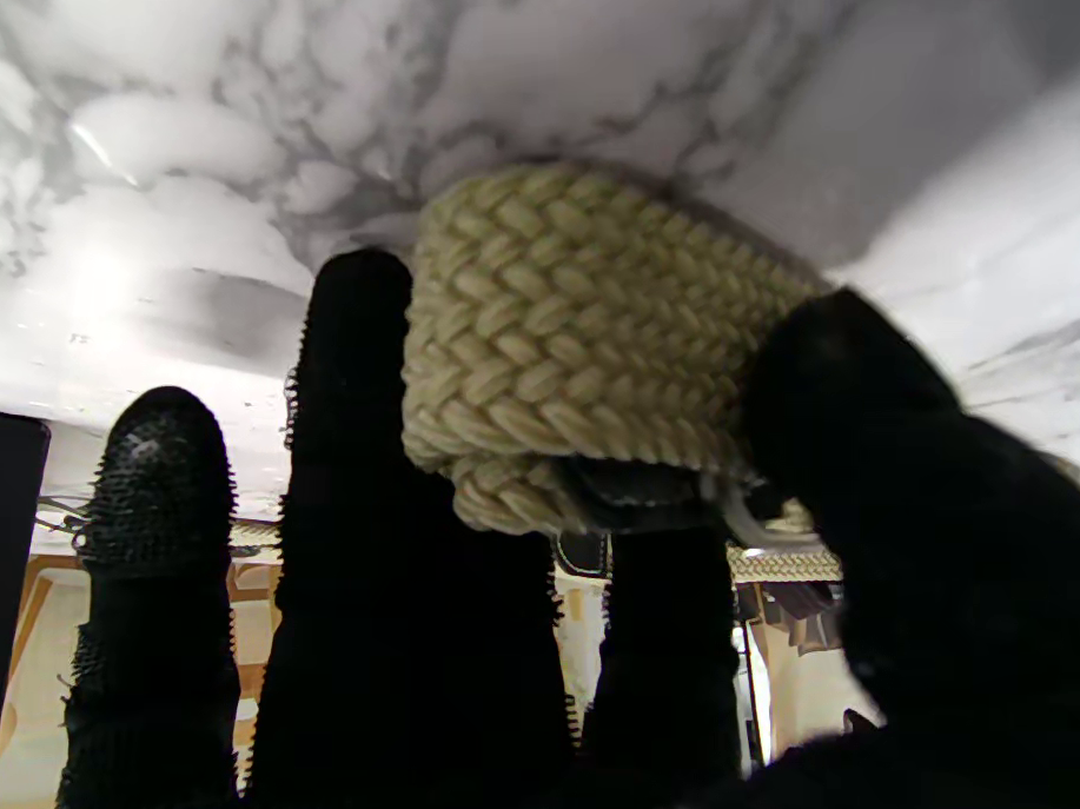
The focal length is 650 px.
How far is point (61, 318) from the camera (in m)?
0.11
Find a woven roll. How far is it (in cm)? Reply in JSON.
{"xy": [601, 303], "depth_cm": 7.1}
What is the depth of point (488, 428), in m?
0.07
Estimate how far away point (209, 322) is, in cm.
11.4
